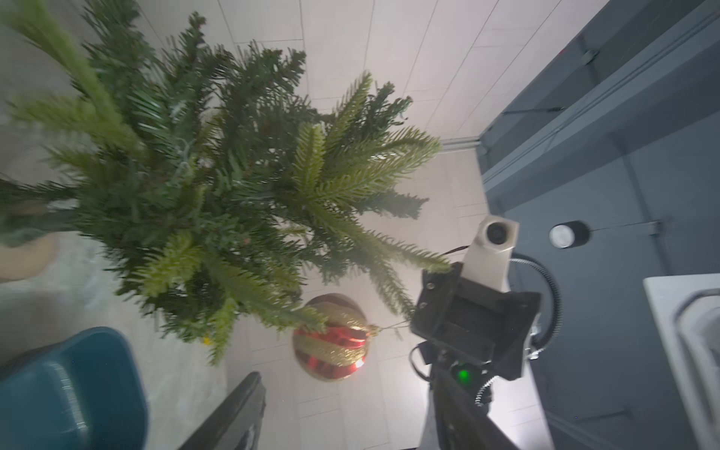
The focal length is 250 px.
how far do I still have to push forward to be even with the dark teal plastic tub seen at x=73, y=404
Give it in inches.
4.1 inches or so.
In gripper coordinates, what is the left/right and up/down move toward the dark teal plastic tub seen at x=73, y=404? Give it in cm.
You'd move 30.3 centimetres to the left and 18.8 centimetres down.
